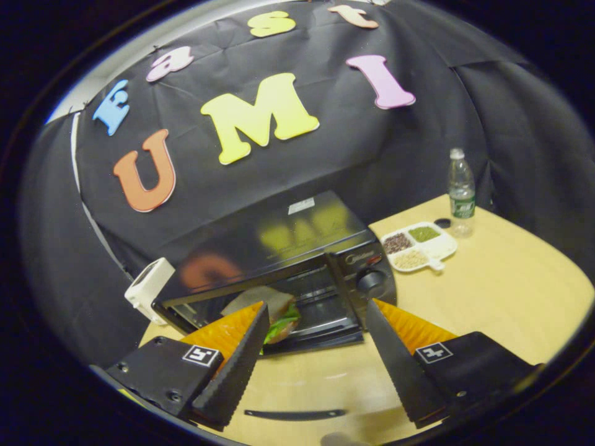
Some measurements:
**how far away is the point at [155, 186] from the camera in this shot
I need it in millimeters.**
643 mm

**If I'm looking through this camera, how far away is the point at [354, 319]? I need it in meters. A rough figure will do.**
0.26 m

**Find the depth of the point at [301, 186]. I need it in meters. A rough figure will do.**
0.65 m

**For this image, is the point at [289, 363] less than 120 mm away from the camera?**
No

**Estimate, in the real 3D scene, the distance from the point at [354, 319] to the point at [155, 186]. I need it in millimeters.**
835 mm

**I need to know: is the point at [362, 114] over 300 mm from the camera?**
Yes

